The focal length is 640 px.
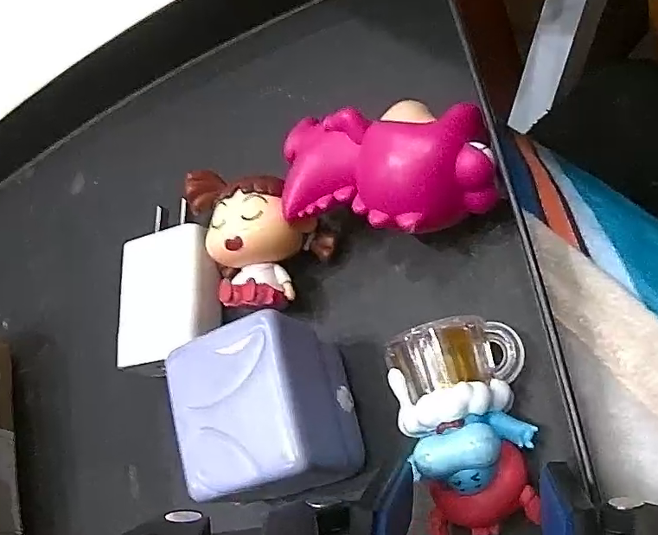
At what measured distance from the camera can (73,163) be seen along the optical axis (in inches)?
11.83

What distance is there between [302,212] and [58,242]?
0.15 m

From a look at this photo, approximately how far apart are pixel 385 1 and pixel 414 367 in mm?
150

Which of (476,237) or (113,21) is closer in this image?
(476,237)

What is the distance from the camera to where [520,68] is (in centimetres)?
60.8

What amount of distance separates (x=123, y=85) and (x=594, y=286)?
228 mm

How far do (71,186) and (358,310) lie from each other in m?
0.17

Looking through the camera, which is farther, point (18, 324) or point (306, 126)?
point (18, 324)

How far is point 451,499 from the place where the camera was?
15.9cm

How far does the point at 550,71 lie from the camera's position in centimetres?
51.1

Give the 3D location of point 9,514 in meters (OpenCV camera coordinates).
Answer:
(-0.139, 0.097, 0.232)

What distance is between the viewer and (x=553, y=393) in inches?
6.55

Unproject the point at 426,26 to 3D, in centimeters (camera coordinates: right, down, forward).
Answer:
(3.3, -9.0, 22.6)

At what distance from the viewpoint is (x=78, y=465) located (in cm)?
24.2

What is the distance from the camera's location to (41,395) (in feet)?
0.87

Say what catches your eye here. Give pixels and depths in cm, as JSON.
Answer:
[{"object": "girl doll", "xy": [245, 251], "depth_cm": 19.8}, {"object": "blue-and-red figurine", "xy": [470, 449], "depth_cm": 15.4}, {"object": "lavender cube", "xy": [263, 411], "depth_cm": 15.9}, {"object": "white charger", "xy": [160, 299], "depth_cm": 21.8}, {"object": "pink dinosaur", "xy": [397, 168], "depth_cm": 17.5}]

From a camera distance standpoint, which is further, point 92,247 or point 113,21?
point 113,21

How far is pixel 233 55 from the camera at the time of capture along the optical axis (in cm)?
26.8
